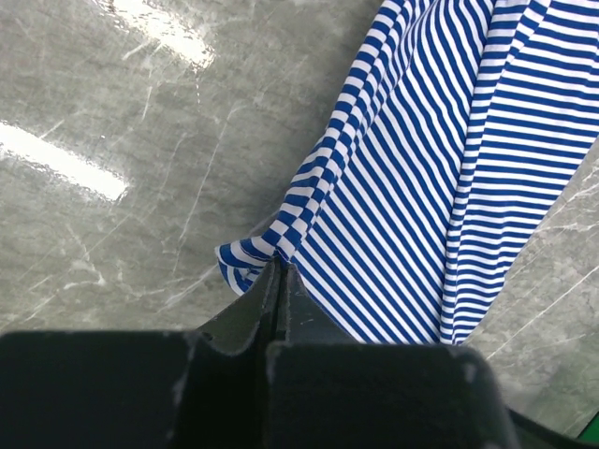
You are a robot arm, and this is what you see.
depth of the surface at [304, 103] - 10 inches
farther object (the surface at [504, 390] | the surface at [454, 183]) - the surface at [504, 390]
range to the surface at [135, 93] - 8 inches
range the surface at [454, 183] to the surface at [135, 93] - 9 inches
